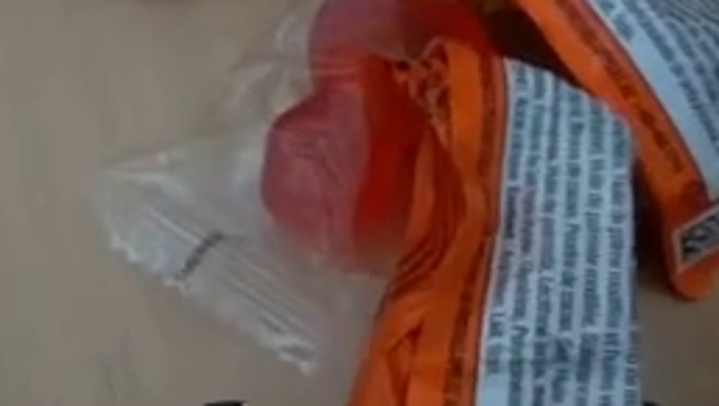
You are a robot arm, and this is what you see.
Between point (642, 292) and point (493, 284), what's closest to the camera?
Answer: Point (493, 284)
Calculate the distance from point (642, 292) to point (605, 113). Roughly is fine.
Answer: 1 inch
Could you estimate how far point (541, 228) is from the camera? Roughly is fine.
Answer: 4 inches
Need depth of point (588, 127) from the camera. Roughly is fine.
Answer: 4 inches
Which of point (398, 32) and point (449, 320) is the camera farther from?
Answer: Point (398, 32)
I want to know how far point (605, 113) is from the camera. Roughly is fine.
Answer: 4 inches
